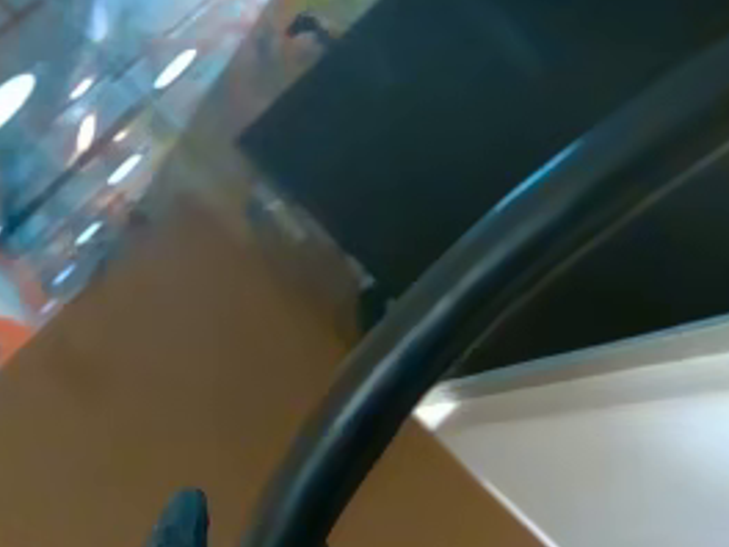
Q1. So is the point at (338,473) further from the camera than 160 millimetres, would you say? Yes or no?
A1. no

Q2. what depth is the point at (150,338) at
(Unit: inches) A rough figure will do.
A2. 38 inches.

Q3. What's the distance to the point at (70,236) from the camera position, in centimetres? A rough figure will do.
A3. Depth: 244 centimetres.

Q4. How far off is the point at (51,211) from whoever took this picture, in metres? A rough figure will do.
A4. Somewhere near 2.42 metres.

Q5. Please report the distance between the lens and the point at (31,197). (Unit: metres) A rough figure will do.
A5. It's 2.40 metres away.

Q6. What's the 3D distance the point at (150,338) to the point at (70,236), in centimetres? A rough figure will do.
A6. I'd say 160 centimetres.

